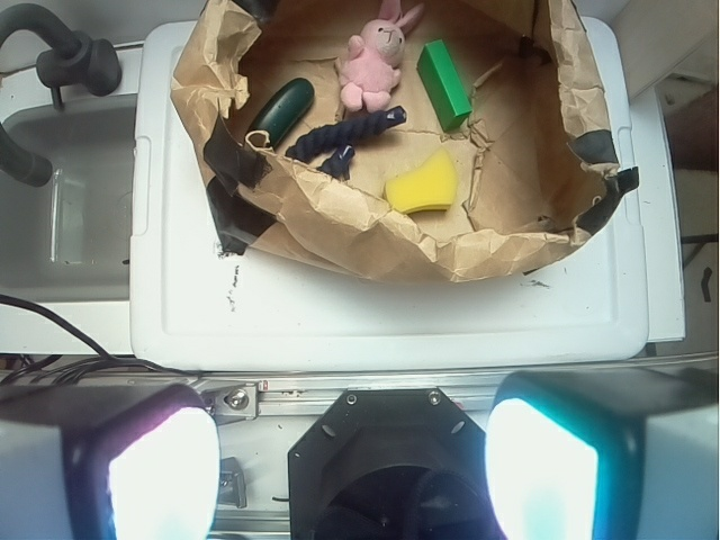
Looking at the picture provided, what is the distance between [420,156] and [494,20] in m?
0.12

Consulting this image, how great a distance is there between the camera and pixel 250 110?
0.965 feet

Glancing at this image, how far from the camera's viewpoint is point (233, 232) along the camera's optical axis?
250 mm

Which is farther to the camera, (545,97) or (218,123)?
(545,97)

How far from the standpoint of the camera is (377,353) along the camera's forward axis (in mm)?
281

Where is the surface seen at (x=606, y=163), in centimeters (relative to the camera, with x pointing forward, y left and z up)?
(18.2, -13.7, 5.8)

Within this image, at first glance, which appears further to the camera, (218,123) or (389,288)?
(389,288)

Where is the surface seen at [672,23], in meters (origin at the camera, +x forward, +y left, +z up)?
(0.224, -0.235, 0.180)

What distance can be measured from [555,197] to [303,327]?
8.50 inches

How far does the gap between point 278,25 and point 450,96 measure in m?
0.15

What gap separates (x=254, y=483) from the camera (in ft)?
0.92

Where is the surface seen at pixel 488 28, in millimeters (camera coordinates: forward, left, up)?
(285, -118, 199)

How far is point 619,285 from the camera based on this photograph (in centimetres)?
28.1

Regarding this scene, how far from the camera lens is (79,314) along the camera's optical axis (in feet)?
0.97

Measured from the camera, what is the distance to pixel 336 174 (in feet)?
0.91

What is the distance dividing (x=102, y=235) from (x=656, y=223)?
463 mm

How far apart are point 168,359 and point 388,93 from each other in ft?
0.87

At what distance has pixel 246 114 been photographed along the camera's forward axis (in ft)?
0.96

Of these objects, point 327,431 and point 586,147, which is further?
point 327,431

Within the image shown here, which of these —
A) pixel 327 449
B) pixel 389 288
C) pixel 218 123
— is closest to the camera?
pixel 218 123

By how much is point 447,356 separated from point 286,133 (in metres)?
0.21

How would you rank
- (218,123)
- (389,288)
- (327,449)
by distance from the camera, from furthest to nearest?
(389,288) > (327,449) > (218,123)

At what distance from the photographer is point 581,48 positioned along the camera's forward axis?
18.8cm
